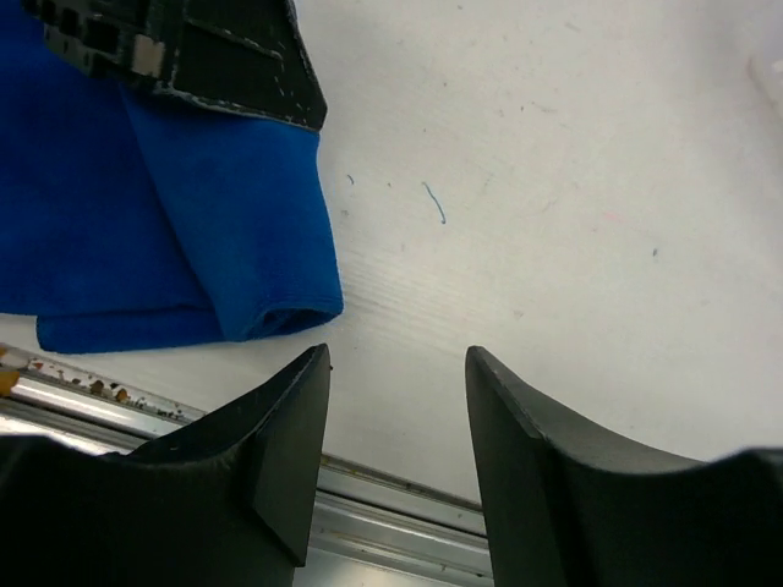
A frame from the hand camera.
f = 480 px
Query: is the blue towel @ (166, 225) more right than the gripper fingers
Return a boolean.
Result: False
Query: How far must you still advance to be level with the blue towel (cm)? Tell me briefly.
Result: 7.0 cm more.
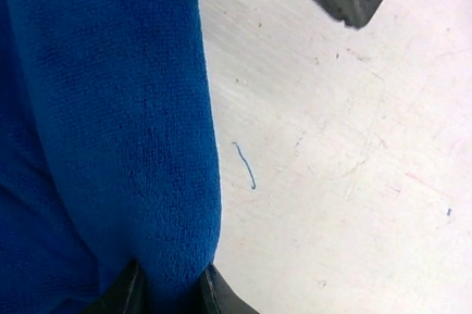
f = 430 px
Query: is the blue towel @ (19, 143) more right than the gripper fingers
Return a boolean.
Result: False
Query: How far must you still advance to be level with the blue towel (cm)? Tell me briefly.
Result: 3.9 cm more.
